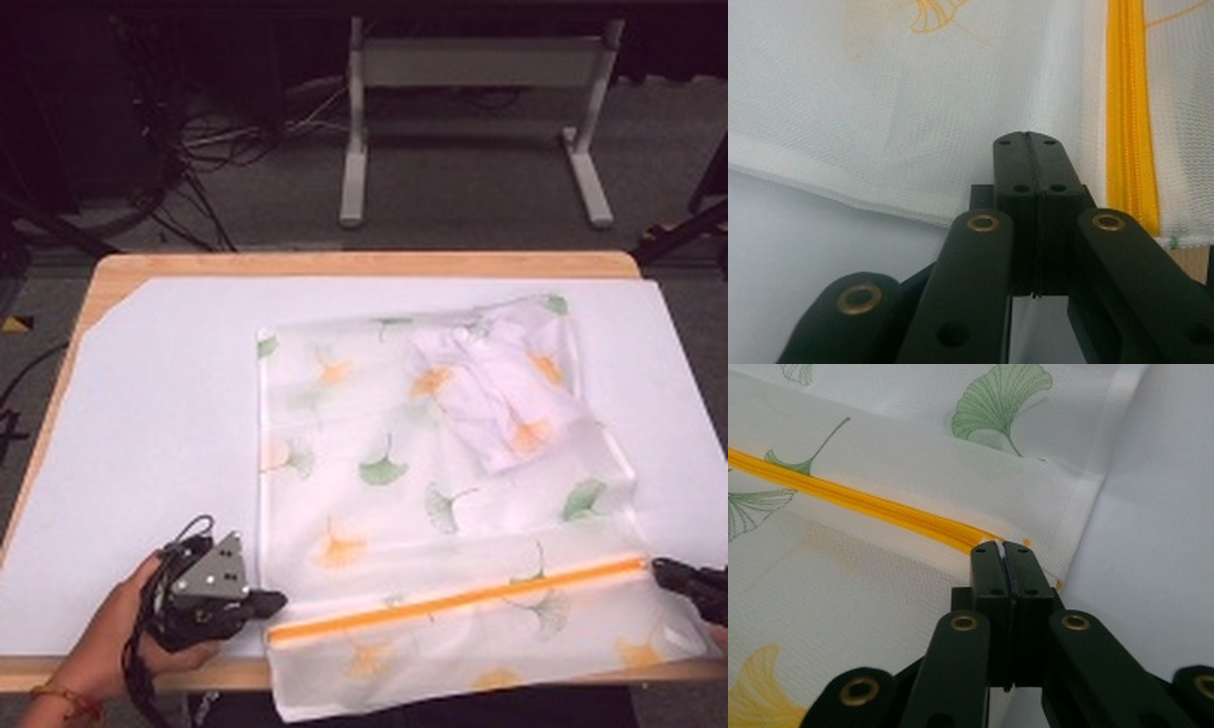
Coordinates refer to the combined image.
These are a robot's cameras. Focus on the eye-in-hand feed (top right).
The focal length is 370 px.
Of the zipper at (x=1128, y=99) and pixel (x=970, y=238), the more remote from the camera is the zipper at (x=1128, y=99).
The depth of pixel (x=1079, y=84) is 10.6 cm.
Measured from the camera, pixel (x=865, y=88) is 10.8 cm away.
